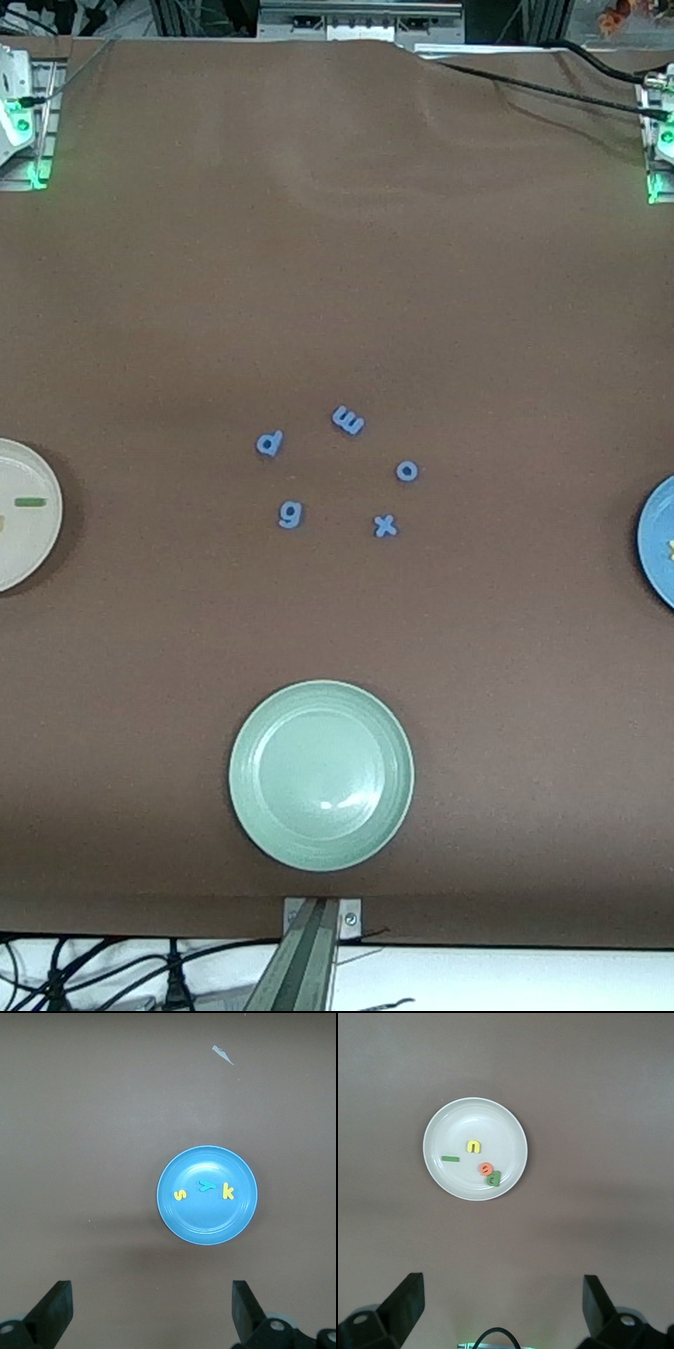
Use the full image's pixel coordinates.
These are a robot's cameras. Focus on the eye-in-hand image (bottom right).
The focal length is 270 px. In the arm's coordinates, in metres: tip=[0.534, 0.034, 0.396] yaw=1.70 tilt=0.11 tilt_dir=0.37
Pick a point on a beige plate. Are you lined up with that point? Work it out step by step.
Beige plate: pixel (472, 1118)
Where the gripper would land: (511, 1169)
Error right in the picture: about -0.073 m
Error up in the picture: about 0.100 m
Picture right, in the arm's axes = (cos(yaw), sin(yaw)) = (cos(1.70), sin(1.70)) = (-0.129, 0.992)
Picture up, in the arm's axes = (-sin(yaw), cos(yaw)) = (-0.992, -0.129)
Move = error right * picture right + error up * picture up = -0.073 * (-0.129, 0.992) + 0.100 * (-0.992, -0.129) = (-0.090, -0.085) m
Goal = tip + move = (0.534, 0.034) + (-0.090, -0.085) = (0.444, -0.051) m
Distance to move = sqrt((-0.090)^2 + (-0.085)^2) = 0.124 m
Lined up (within 0.02 m)? 0.124 >= 0.02, so no
